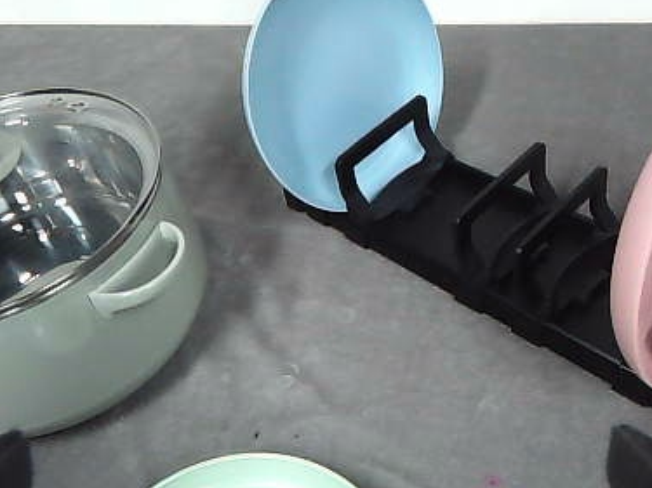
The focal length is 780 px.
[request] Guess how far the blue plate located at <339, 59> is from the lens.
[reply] The range from the camera to the blue plate located at <339, 59> is 65.1 cm.
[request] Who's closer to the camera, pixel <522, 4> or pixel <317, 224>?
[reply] Between pixel <317, 224> and pixel <522, 4>, the nearer to the camera turns out to be pixel <317, 224>.
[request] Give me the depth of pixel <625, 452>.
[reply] Pixel <625, 452> has a depth from the camera of 10.5 cm.
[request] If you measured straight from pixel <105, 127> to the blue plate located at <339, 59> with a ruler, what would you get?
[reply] The real-world distance between pixel <105, 127> and the blue plate located at <339, 59> is approximately 19.8 cm.
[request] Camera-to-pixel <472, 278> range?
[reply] In this image, the depth of pixel <472, 278> is roughly 57.7 cm.
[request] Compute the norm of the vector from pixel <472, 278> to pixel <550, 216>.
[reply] distance from pixel <472, 278> to pixel <550, 216> is roughly 7.5 cm
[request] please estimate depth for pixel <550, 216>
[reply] By my estimate, pixel <550, 216> is 53.7 cm from the camera.
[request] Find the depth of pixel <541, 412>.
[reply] The image puts pixel <541, 412> at a depth of 51.7 cm.
